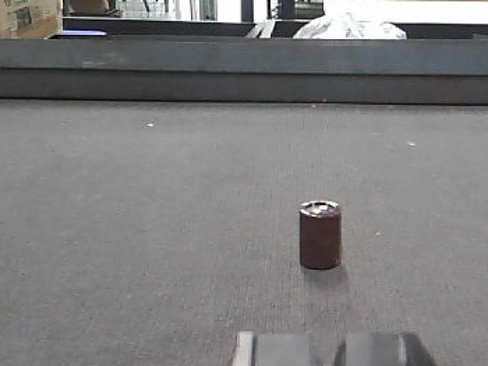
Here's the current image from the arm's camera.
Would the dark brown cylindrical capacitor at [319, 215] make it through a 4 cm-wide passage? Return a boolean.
True
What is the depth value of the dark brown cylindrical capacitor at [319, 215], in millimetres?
~474 mm
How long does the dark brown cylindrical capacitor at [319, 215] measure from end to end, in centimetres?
~5 cm
